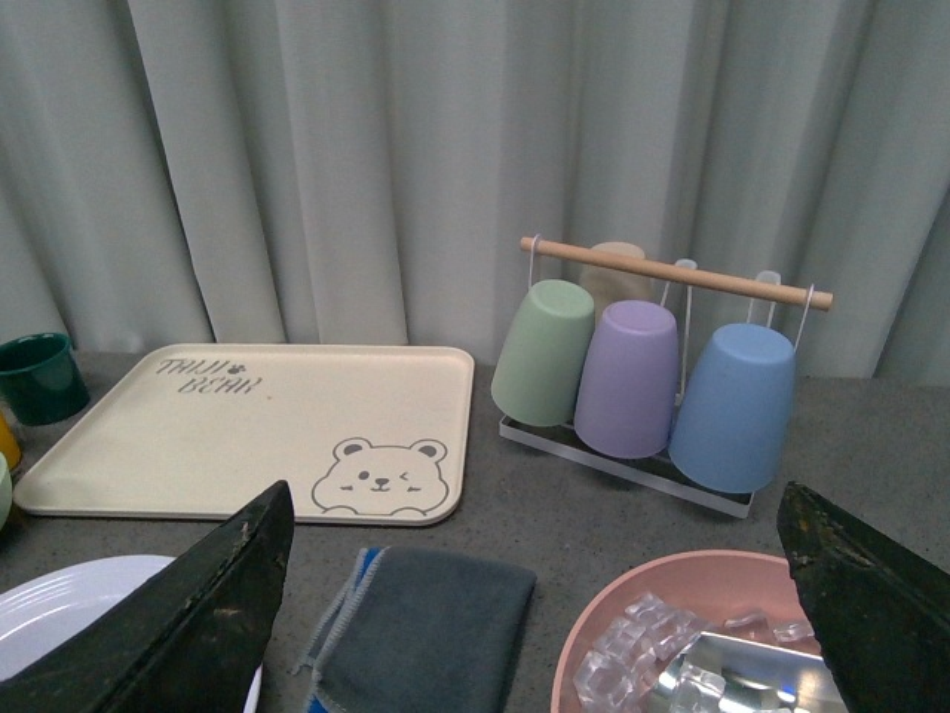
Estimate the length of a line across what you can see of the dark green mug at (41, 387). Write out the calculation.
Actual span ≈ 9.6 cm
Endpoints: (24, 336), (53, 422)
Span in the image = √((53 - 24)² + (422 - 336)²) = 91 px
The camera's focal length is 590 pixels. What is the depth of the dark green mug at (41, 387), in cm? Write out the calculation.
Depth = focal length · actual span / span in the image = 590 · 9.6 / 91 = 62.2 cm
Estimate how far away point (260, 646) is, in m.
0.088
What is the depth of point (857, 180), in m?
0.587
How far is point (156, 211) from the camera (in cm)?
61.3
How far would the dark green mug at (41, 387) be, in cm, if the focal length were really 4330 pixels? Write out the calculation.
Depth = focal length · actual span / span in the image = 4330 · 9.6 / 91 = 456.8 cm
